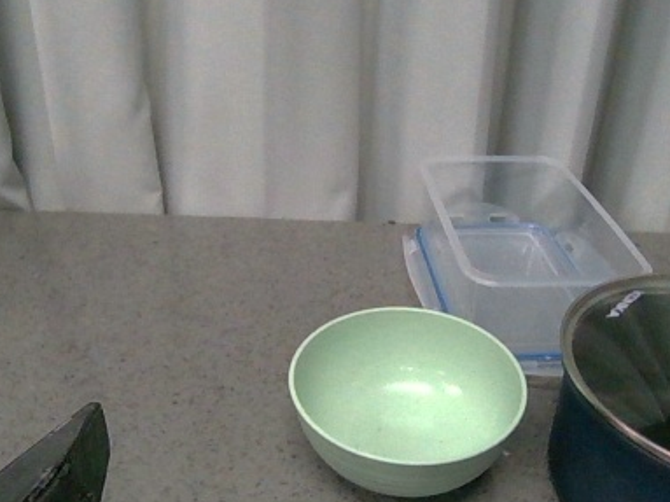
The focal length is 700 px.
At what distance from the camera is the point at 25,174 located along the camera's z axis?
2.264 ft

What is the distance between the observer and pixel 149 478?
0.400 m

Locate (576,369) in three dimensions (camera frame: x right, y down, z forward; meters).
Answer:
(0.123, 0.061, 0.355)

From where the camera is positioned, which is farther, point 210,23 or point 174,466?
point 210,23

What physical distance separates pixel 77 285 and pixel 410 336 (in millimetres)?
297

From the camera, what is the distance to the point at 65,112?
0.625 meters

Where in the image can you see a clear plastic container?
(525, 251)

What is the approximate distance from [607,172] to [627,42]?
12.8 centimetres

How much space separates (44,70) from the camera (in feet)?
1.975

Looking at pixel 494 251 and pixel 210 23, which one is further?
pixel 494 251

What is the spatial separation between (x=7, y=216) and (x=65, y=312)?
0.667 feet

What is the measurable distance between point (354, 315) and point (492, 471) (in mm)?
125

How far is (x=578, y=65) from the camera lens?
0.626 metres

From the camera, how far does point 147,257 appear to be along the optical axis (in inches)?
24.56

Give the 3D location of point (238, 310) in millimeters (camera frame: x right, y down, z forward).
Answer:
(-76, 47, 552)

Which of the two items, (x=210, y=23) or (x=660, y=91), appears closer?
(x=210, y=23)

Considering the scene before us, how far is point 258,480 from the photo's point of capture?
400 mm

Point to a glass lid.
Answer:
(642, 347)

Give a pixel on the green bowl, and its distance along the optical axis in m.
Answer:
(410, 399), 0.447 m

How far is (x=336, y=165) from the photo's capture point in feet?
2.181
